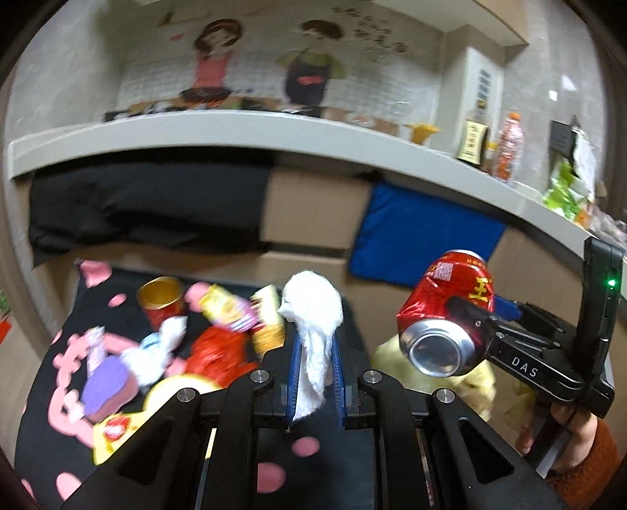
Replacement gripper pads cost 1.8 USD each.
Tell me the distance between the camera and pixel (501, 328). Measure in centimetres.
12.7 cm.
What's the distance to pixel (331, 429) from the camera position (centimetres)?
26.6 cm.
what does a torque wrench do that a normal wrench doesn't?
It lets you tighten a fastener to a specific torque.
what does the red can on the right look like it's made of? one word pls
Metal
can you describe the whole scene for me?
A black gripper in the foreground has a crumpled white item between its jaws, above a black and pink mat scattered with wrappers and other small items. On the right, a hand holds a second black device next to a red drink can. Behind them is a light curved counter with bottles on it and a wall decorated with two cartoon figures.
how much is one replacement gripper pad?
One replacement pad costs 1.8 USD.
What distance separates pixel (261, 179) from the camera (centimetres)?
34.7 cm.
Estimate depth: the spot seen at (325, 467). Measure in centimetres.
21.9 cm.
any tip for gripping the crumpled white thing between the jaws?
Close gently, it looks soft.
